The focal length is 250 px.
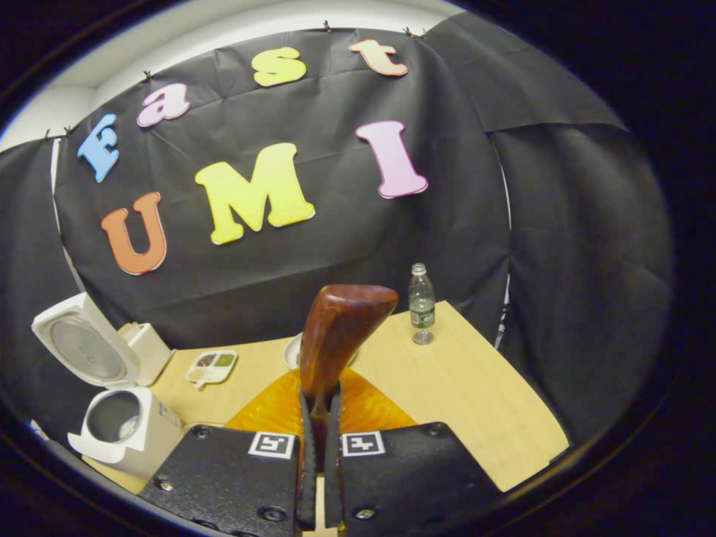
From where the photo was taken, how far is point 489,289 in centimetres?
92.1

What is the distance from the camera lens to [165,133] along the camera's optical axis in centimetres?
52.1

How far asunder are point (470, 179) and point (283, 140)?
0.68m

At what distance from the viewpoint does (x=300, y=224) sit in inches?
28.80

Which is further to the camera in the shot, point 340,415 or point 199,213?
point 199,213

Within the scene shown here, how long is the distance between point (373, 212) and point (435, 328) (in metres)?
0.44

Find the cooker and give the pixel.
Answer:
(124, 426)

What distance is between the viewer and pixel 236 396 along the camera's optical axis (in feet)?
1.49

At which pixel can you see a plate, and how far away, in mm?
[290, 350], 602 mm

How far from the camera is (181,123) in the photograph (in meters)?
0.53

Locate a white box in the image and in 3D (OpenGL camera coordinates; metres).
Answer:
(148,347), at (-0.659, -0.293, -0.511)

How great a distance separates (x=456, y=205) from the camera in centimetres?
80.0

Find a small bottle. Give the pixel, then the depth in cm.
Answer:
(421,302), 52.5 cm

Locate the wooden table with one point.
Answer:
[470,395]

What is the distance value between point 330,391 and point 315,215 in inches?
27.11

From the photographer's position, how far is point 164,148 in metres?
0.54

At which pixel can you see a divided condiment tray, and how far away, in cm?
(212, 365), 55.7 cm

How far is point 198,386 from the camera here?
0.46 metres

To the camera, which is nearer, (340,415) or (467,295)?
(340,415)

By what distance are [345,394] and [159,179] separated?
937 mm

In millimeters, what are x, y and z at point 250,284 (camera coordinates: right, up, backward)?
(-353, -60, -733)

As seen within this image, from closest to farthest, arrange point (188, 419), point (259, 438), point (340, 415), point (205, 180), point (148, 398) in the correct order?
point (259, 438)
point (340, 415)
point (148, 398)
point (188, 419)
point (205, 180)

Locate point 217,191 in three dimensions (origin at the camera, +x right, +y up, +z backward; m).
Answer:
(-0.451, 0.297, -0.655)
